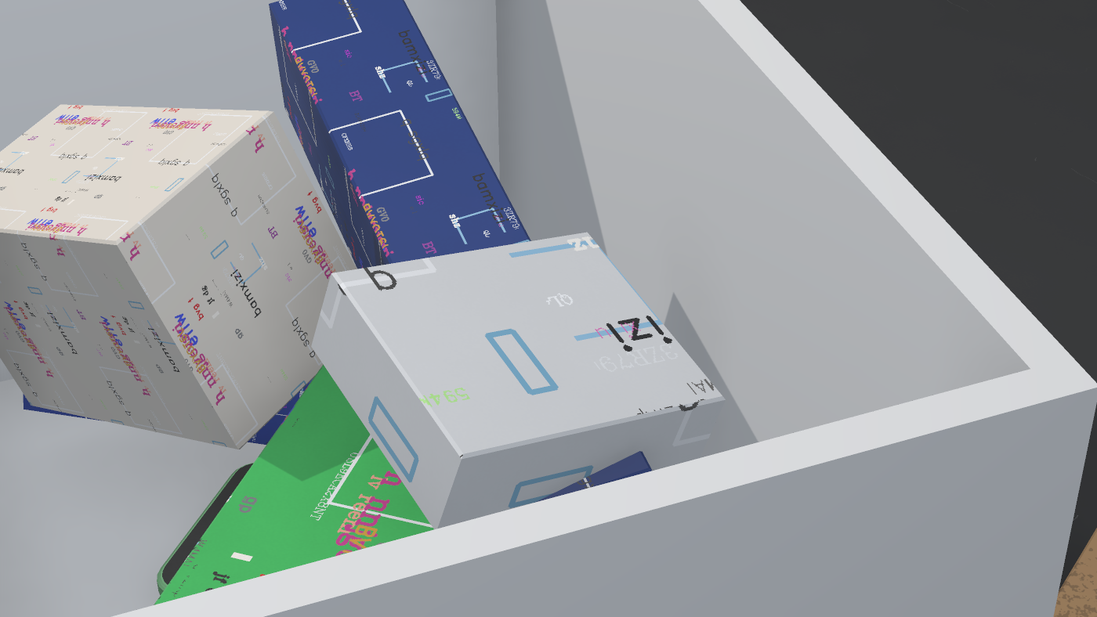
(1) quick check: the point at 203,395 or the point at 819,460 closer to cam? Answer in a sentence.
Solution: Of the point at 819,460 and the point at 203,395, the one nearer the lens is the point at 819,460.
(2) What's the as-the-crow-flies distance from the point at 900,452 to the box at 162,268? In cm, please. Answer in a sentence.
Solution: The box at 162,268 lies at a distance from the point at 900,452 of about 22.1 cm.
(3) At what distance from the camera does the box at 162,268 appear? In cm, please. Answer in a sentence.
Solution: The distance from the camera to the box at 162,268 is 57.9 cm.
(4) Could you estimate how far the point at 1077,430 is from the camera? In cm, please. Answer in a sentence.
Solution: The point at 1077,430 lies at roughly 48.0 cm from the camera.
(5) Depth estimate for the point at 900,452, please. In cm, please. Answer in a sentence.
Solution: The depth of the point at 900,452 is 46.2 cm.
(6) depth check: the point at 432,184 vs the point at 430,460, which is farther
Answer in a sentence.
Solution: Looking at the point at 432,184 and the point at 430,460, the one further back is the point at 432,184.
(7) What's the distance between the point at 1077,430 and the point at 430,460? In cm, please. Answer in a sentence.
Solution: The Euclidean distance from the point at 1077,430 to the point at 430,460 measures 15.6 cm.
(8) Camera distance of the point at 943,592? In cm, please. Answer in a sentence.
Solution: The z-distance from the camera to the point at 943,592 is 49.7 cm.
